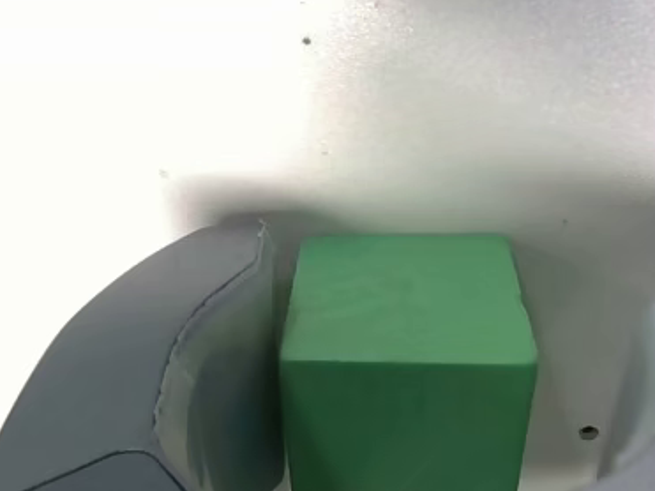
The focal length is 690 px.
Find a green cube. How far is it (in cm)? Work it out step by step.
Position in the image: (408, 362)
Opposite edges: (281, 371), (535, 371)
Size in pixels = 535 - 281 = 254 px
True size ≈ 3.7 cm
Distance from the camera = focal length · true size / size in pixels = 690 · 3.7 / 254 = 10.1 cm
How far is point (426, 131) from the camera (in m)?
0.123
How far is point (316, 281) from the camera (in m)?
0.122
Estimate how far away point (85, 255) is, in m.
0.151
